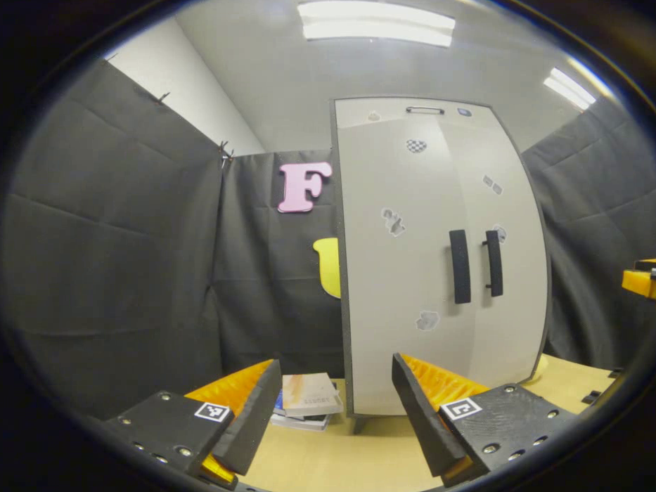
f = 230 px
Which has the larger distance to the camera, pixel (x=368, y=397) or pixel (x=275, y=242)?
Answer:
Pixel (x=275, y=242).
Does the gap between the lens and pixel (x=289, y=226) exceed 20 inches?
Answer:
Yep.
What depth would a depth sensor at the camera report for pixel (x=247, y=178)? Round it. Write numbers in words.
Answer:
Forty-nine inches.
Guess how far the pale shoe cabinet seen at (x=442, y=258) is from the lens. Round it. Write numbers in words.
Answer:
Eighteen inches.
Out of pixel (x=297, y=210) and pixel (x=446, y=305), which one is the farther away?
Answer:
Pixel (x=297, y=210).
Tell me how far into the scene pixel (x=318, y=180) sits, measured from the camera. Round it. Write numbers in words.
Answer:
Fifty inches.
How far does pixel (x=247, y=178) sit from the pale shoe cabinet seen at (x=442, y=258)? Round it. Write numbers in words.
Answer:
Forty-seven inches.
